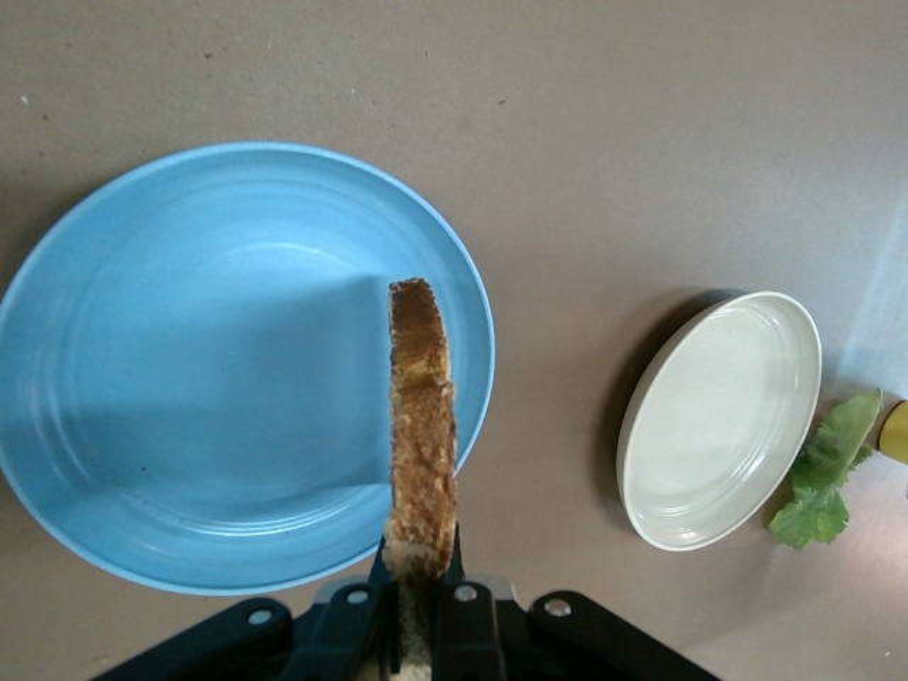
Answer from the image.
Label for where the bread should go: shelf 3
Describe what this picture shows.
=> A black gripper holds a slice of bread over the edge of a blue plate, with a white oval dish, a green leaf and part of a yellow object to the right on a greyish-brown surface.
How far would I have to move to get from the slice located at 422,451 to the blue plate located at 170,383 in a straight line?
=> 156mm
I'm about to grab the slice located at 422,451. How wide is it?
=> 14mm
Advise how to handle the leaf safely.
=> Pinch it lightly, since a firm squeeze could tear or bruise it.
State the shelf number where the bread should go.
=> Shelf 3
